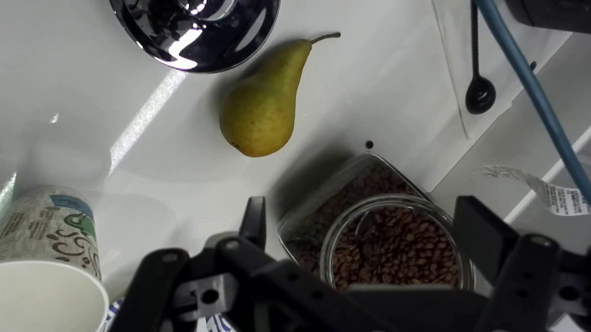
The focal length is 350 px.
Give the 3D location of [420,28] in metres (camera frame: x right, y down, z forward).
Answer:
(0.134, -0.147, 0.378)

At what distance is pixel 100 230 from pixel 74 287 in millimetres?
108

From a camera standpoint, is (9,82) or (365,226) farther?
(365,226)

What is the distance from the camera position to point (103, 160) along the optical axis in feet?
0.996

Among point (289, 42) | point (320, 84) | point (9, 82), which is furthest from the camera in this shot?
point (320, 84)

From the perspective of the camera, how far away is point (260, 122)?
0.279 m

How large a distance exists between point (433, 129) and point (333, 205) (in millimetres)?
217

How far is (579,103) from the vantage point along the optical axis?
43.8 cm

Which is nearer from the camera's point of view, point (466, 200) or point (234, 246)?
point (234, 246)

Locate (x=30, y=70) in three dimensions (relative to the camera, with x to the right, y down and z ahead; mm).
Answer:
(-191, -69, 255)

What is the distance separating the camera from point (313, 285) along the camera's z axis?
0.088 m

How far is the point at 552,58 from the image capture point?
487mm

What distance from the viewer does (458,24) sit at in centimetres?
39.6

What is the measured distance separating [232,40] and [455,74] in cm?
28.5

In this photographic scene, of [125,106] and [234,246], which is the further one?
[125,106]

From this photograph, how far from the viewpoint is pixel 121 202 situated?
326mm

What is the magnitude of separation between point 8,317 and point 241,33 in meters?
0.258

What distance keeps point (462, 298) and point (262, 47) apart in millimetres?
270

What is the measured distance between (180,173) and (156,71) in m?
0.099

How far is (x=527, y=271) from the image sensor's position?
93 millimetres

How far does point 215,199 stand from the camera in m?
0.367

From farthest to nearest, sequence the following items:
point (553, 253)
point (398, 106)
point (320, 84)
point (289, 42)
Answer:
point (398, 106), point (320, 84), point (289, 42), point (553, 253)

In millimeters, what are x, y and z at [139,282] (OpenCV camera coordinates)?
(-43, 32, 96)
